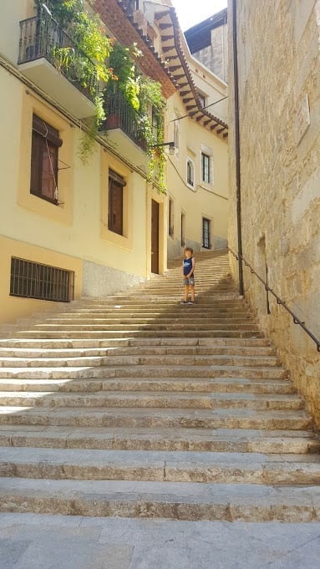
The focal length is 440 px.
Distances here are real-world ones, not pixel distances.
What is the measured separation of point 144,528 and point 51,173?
799 centimetres

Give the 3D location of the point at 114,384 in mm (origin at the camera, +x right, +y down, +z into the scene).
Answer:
(-526, 1169, 5168)

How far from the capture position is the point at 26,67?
8.33 metres

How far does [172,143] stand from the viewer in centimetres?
1332

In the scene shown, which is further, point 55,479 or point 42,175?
point 42,175

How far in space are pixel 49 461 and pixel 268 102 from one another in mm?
4960

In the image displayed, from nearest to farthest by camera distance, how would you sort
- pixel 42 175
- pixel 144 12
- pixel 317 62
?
pixel 317 62, pixel 42 175, pixel 144 12

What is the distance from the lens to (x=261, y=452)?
3.75 m

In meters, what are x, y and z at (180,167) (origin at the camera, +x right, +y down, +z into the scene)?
(0.90, -5.05, 19.14)

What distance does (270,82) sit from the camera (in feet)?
18.5

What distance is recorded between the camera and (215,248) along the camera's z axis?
75.5ft

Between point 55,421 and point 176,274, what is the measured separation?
32.2 feet

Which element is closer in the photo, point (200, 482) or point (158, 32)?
point (200, 482)

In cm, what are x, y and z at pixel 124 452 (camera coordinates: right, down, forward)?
(-31, 143, 377)

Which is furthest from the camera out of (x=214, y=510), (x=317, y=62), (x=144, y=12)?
(x=144, y=12)

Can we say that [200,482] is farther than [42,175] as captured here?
No

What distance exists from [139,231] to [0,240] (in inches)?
235

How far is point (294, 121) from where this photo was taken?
14.7 feet

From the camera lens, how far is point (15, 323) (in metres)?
7.96

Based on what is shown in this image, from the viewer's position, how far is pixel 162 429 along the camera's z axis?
416 cm

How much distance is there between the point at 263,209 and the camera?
639 cm

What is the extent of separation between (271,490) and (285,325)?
94.5 inches

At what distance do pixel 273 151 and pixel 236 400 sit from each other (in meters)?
3.06
